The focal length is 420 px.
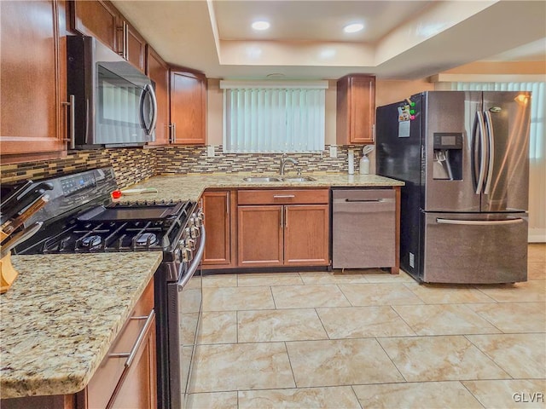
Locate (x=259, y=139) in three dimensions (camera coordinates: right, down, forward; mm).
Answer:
(-138, -681, 4363)

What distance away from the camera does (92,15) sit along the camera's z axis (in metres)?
1.75

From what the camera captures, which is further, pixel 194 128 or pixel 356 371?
pixel 194 128

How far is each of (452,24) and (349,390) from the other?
86.7 inches

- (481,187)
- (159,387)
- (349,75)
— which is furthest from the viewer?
(349,75)

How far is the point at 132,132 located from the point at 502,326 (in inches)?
102

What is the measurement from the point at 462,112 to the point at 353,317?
6.07 feet

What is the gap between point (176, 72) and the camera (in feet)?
12.3

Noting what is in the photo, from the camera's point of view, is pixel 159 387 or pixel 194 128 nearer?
pixel 159 387

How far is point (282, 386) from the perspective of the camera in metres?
2.07

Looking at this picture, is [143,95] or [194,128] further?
[194,128]

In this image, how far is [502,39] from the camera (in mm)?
2875

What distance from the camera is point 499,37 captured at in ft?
9.22

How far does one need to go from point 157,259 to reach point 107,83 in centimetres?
82

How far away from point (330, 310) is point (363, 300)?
35cm

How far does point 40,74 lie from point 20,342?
81 centimetres

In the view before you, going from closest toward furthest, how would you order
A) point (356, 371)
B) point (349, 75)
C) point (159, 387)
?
point (159, 387) → point (356, 371) → point (349, 75)

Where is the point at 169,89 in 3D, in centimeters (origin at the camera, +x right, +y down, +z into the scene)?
(-92, -103, 372)

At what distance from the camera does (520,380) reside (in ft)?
6.93

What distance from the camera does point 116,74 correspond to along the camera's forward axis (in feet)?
5.95

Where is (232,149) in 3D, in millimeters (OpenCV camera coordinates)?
(-423, -575, 4367)

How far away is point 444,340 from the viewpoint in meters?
2.55

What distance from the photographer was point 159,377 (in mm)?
1396
